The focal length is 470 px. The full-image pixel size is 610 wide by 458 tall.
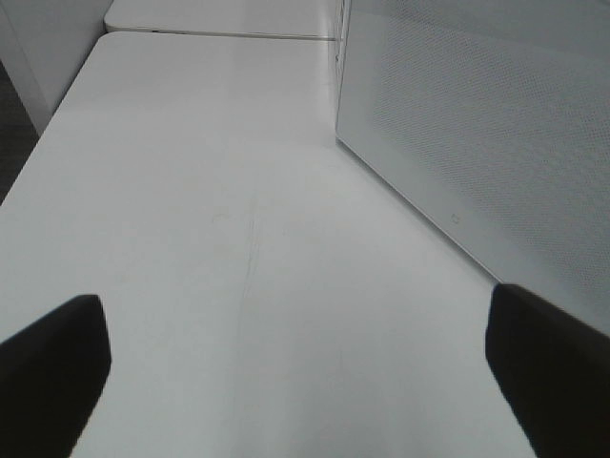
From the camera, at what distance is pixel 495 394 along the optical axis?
0.353 meters

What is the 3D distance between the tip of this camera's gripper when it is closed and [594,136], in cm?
25.2

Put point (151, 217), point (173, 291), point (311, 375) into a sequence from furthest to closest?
point (151, 217)
point (173, 291)
point (311, 375)

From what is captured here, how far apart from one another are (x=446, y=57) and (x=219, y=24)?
1.521 ft

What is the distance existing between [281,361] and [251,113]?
1.043 feet

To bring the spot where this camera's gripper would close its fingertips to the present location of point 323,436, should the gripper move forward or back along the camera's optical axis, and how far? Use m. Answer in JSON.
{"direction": "forward", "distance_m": 0.210}

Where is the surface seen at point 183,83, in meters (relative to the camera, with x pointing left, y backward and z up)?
(0.156, -0.614, 0.162)

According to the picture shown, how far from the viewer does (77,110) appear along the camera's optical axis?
1.869ft

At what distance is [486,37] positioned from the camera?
320mm

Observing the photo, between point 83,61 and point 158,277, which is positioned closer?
point 158,277

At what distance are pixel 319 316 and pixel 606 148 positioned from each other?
236 mm

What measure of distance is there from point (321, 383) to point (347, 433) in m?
0.039

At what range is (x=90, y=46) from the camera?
0.660m

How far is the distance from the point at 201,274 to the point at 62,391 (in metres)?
0.322

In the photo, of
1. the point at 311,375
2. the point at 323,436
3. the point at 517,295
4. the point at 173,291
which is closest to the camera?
the point at 517,295

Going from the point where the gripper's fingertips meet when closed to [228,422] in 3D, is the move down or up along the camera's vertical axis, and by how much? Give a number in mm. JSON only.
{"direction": "down", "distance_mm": 120}

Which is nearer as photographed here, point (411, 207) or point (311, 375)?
point (311, 375)

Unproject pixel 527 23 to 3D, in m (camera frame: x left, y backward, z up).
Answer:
(-0.138, -0.293, 0.114)

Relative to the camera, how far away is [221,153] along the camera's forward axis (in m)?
0.525

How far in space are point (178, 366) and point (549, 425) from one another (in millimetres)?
312

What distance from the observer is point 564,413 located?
0.092 metres

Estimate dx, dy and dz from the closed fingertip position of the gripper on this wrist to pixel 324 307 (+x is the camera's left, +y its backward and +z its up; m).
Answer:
(-0.018, -0.278, -0.053)

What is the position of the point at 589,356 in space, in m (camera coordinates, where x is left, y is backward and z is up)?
(-0.051, -0.085, -0.026)

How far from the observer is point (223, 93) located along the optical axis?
1.978ft

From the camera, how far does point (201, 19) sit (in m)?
0.726

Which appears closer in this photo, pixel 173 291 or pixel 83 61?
pixel 173 291

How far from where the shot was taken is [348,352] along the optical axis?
0.373 meters
